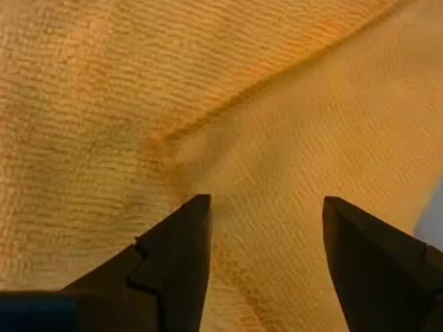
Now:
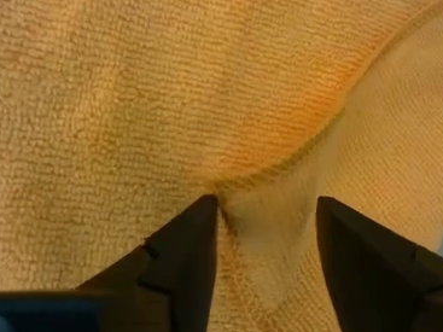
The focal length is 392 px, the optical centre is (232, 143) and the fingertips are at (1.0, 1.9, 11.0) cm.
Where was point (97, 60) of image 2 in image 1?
out of view
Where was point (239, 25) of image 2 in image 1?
out of view
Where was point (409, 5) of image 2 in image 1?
out of view
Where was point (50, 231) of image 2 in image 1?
[30, 155]
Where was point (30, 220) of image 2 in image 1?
[10, 142]
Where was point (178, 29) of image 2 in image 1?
out of view
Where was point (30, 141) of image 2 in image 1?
[16, 62]
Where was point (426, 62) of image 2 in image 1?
[425, 32]
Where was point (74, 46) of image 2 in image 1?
out of view
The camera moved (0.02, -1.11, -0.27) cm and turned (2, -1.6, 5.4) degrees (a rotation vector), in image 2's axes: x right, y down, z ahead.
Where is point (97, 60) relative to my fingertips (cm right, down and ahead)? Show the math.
Same point in image 1: out of view, so can't triangulate
Estimated depth ~ 10.5 cm
Right of the camera = (x - centre x) * depth / focal length = (97 - 232) * 10.5 / 392 = -3.6 cm
Down from the camera = (y - centre y) * depth / focal length = (60 - 143) * 10.5 / 392 = -2.2 cm
From the fingertips = (right, down, depth) - fingertips = (-3.6, -2.2, 10.5) - (1.0, 1.9, 11.0) = (-4.6, -4.1, -0.5) cm
Would the fingertips close on that exact spot? no
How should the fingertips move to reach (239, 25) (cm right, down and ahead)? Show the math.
Same point in image 1: out of view, so can't triangulate
Estimated depth ~ 11.9 cm
Right of the camera = (x - centre x) * depth / focal length = (239 - 232) * 11.9 / 392 = 0.2 cm
Down from the camera = (y - centre y) * depth / focal length = (25 - 143) * 11.9 / 392 = -3.6 cm
From the fingertips = (right, down, depth) - fingertips = (0.2, -3.6, 11.9) - (1.0, 1.9, 11.0) = (-0.8, -5.5, 0.9) cm
Would the fingertips close on that exact spot? no
